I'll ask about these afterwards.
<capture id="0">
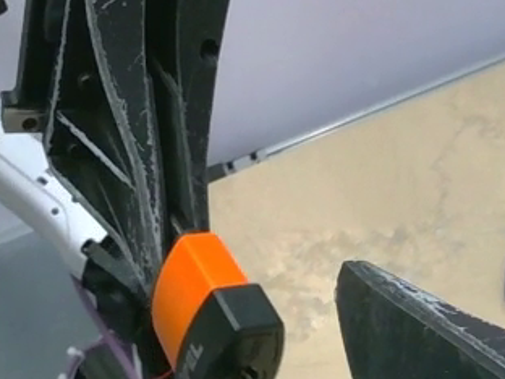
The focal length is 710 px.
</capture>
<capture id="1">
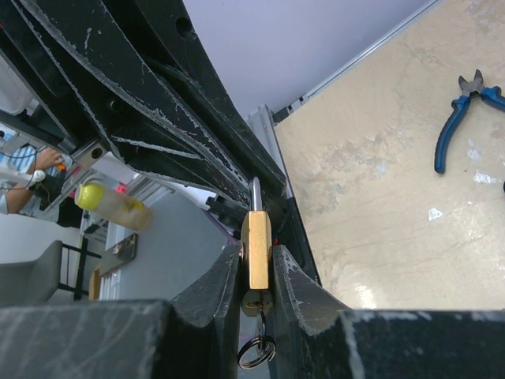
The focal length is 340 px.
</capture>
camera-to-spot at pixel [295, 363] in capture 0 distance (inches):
22.9
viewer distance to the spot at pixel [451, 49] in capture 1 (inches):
20.2
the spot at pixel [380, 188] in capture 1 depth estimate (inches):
19.4
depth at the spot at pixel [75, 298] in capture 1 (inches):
95.8
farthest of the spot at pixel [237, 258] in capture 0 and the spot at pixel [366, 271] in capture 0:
spot at pixel [237, 258] in capture 0
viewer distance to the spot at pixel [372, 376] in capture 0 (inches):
5.1
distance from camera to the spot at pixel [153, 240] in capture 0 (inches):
8.7
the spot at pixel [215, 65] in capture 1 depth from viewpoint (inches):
26.8
